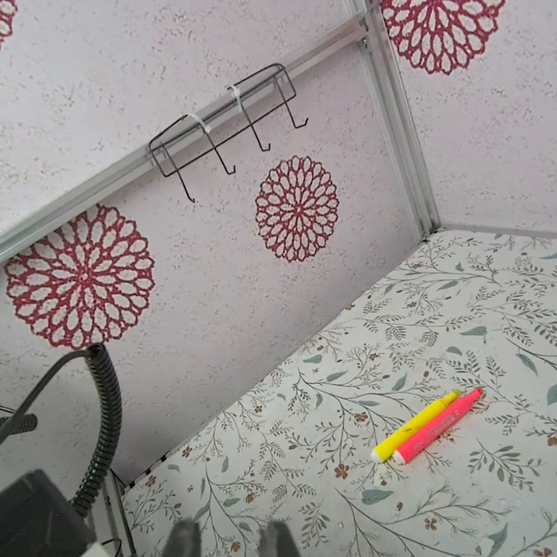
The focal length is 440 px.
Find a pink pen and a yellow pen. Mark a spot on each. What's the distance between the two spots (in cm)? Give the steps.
Pink pen: pixel (458, 408), depth ~ 47.0 cm
Yellow pen: pixel (385, 449), depth ~ 47.1 cm
Difference across the image ~ 8.9 cm
Depth difference = 47.1 - 47.0 = 0.1 cm
Distance = sqrt(difference across the image**2 + depth difference**2) = sqrt(8.9**2 + 0.1**2) = 8.9 cm
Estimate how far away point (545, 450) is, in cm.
40.2
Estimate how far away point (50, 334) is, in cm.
63.3
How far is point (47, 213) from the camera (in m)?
0.58
